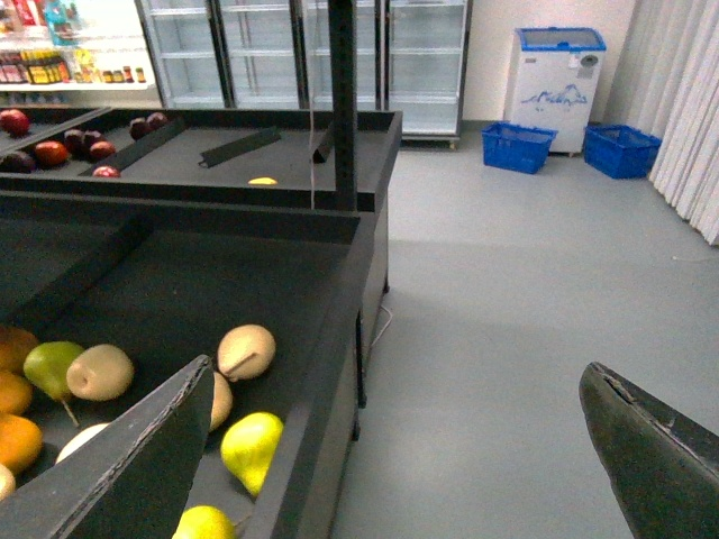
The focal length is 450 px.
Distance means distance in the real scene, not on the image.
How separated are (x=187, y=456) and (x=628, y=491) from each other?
0.279 feet

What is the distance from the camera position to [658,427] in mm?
77

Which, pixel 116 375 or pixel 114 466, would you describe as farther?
pixel 116 375

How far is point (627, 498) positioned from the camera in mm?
85

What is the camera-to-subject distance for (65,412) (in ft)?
1.979

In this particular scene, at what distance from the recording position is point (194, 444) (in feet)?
0.293

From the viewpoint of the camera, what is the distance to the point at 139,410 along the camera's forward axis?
79mm

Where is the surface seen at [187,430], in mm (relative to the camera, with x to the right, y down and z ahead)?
(-33, 30, 86)

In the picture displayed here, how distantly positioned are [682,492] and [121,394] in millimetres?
686

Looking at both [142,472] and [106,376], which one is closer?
[142,472]

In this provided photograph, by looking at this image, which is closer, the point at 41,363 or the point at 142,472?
the point at 142,472

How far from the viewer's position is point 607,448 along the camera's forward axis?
90 millimetres

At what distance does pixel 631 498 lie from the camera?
84 millimetres

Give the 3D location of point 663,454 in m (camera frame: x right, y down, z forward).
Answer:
(0.052, 0.031, 0.076)

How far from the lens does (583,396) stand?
0.101m

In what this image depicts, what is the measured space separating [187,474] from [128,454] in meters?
0.021

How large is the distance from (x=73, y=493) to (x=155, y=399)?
22 millimetres
